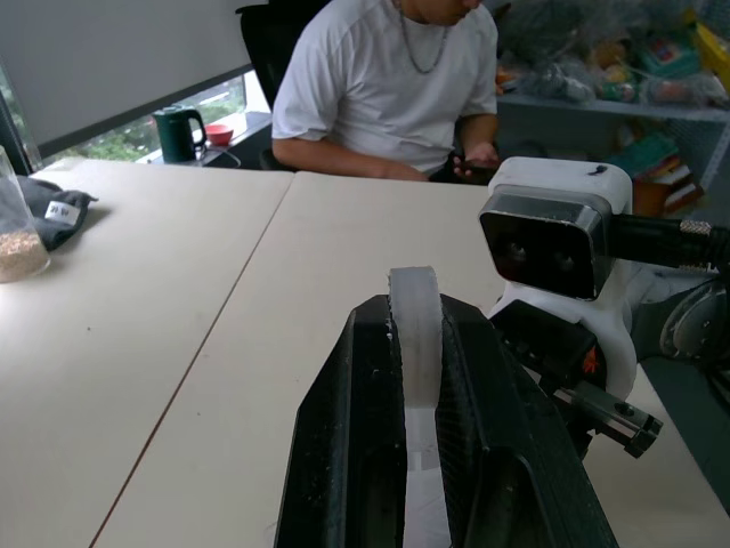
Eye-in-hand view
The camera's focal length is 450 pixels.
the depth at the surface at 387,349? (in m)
0.07 meters.
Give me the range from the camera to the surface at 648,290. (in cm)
24 centimeters.
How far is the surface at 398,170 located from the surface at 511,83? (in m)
0.64 meters.
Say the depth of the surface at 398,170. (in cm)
95 centimeters.
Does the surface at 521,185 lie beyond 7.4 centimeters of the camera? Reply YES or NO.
YES.
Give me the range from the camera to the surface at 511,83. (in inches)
52 inches.
